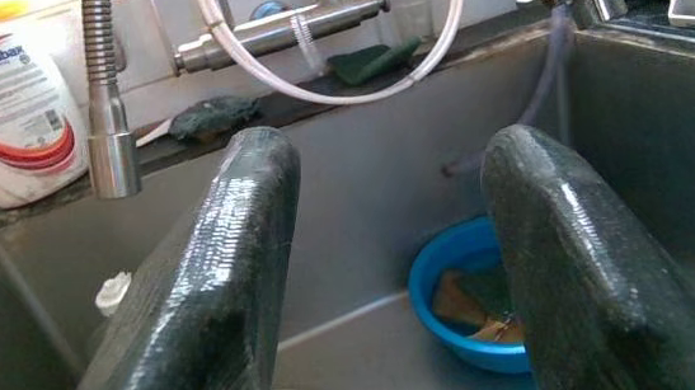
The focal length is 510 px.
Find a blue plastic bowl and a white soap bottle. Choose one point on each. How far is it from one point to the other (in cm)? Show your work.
Blue plastic bowl: at (468, 245), depth ≈ 49.8 cm
White soap bottle: at (15, 126), depth ≈ 37.9 cm
Difference across the image ≈ 38.7 cm
Depth difference = 49.8 - 37.9 = 11.9 cm
Distance = sqrt(difference across the image^2 + depth difference^2) = sqrt(38.7^2 + 11.9^2) = 40.5 cm
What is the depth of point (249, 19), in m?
0.451
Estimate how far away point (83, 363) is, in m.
0.426
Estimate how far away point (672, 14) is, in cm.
37.7
